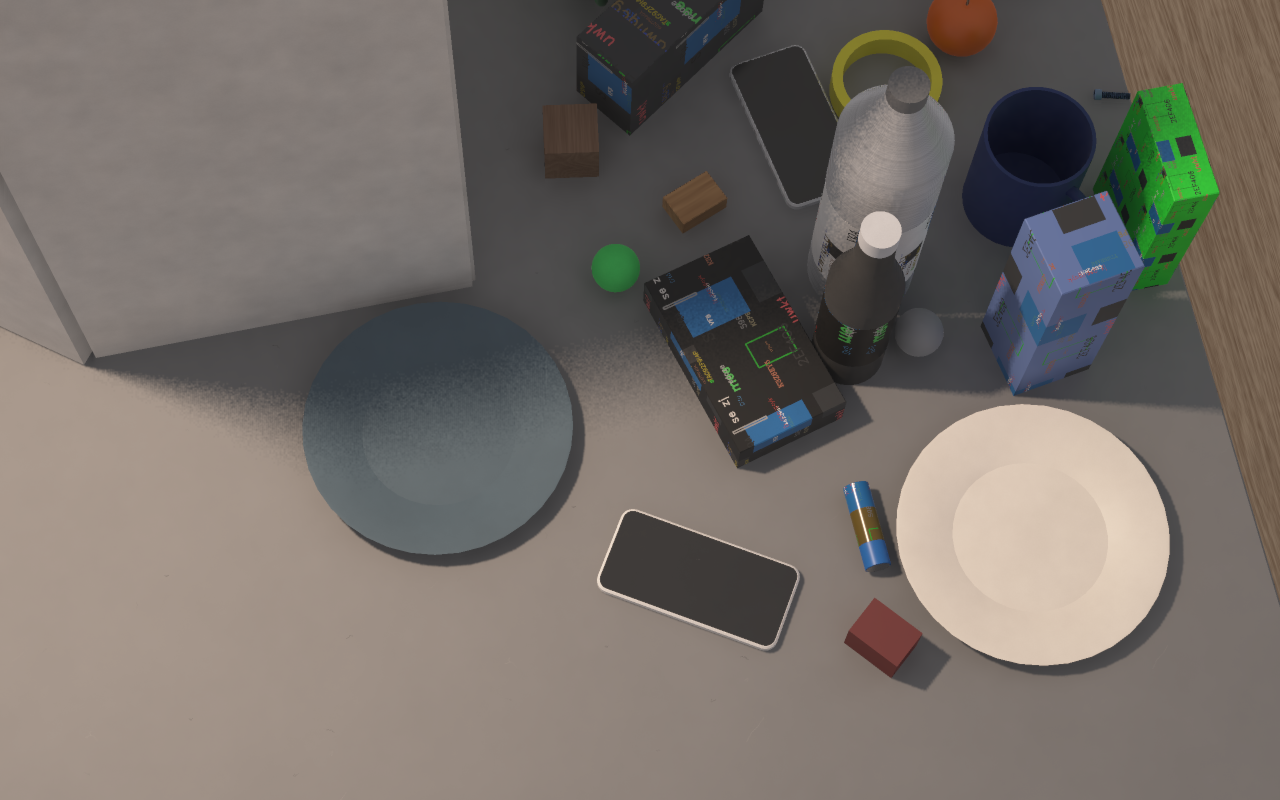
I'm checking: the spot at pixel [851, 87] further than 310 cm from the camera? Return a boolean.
false
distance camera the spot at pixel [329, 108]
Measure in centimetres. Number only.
158
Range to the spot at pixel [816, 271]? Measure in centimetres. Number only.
188
